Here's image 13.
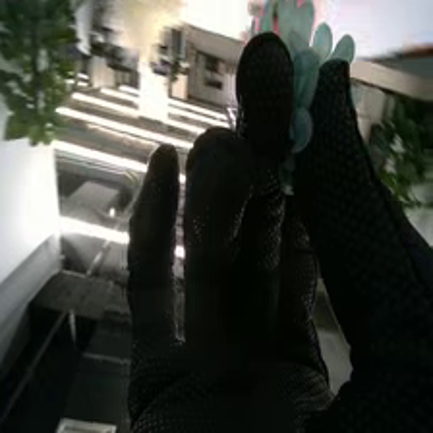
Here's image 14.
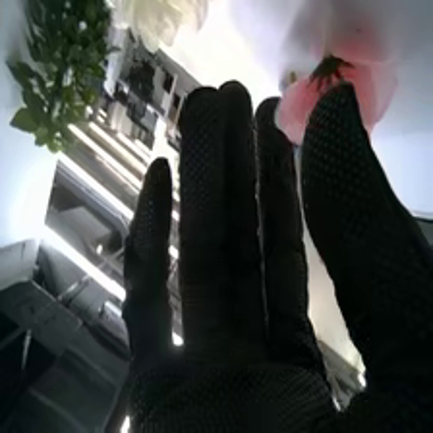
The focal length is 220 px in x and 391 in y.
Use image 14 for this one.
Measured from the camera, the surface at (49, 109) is 9 ft away.
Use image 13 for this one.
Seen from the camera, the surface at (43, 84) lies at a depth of 9 ft.
